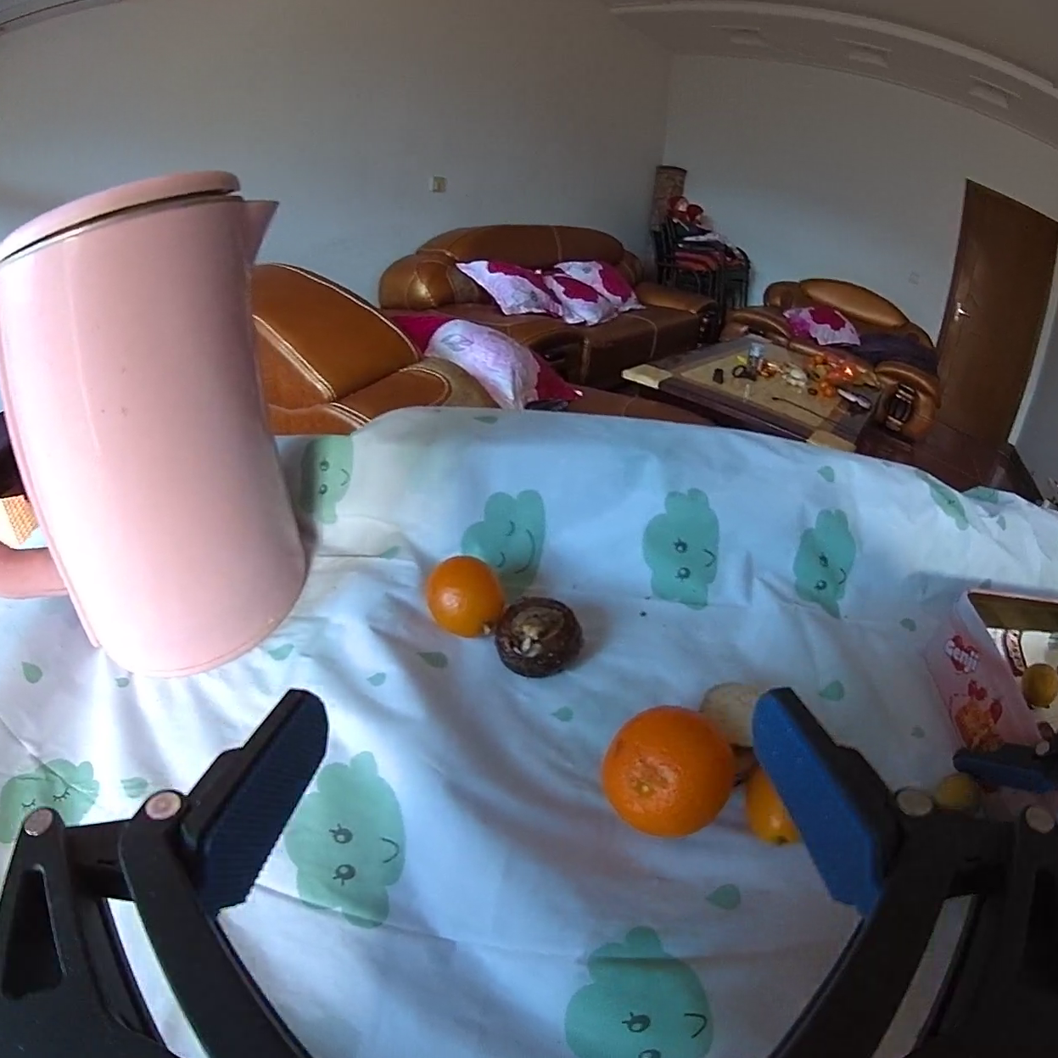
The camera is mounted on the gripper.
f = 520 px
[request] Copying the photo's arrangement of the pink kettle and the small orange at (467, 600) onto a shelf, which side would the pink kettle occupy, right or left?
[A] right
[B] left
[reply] B
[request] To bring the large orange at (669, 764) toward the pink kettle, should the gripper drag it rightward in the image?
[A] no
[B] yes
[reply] A
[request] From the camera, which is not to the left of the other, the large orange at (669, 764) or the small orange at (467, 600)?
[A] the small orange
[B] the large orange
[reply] B
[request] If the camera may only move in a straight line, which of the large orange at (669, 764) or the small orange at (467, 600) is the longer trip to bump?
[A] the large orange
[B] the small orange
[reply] B
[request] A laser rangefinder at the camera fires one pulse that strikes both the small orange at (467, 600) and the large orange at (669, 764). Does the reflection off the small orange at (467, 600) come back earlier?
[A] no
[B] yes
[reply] A
